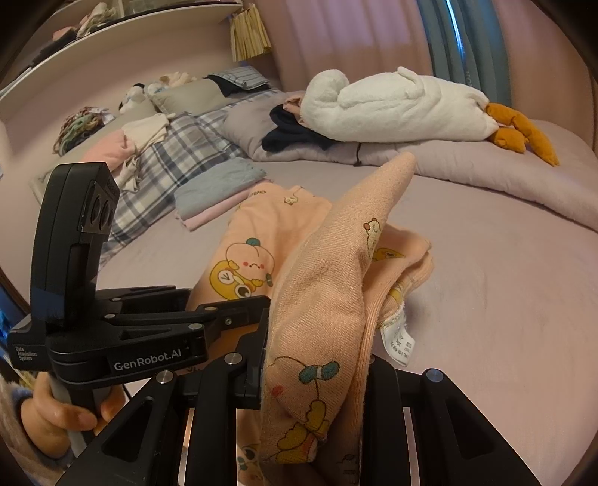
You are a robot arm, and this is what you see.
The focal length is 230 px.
Checking: how far is the point at 321,420 from my camera right now?
Answer:
Approx. 61 mm
I want the one farther from the camera, the point at 207,305 or the point at 152,336.
Answer:
The point at 207,305
Give me the depth of the point at 141,262.
Answer:
Approx. 467 mm
For this image, determine the depth of the point at 287,253.
Answer:
Approx. 157 mm
Camera-to-point at 199,128 range?
Answer:
Approx. 755 mm
